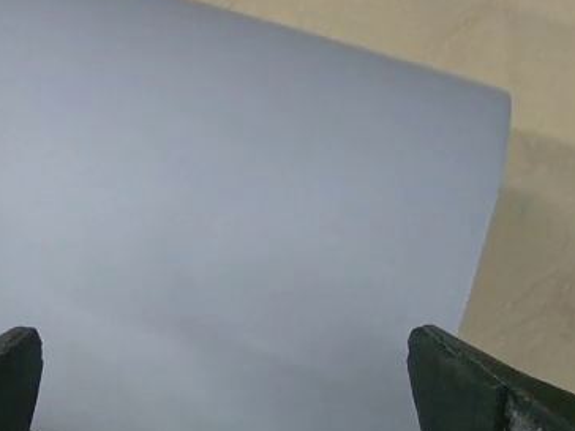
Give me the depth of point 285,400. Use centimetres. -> 20.2 cm
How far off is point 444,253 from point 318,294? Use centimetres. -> 4.1 cm
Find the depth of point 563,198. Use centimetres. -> 35.1 cm
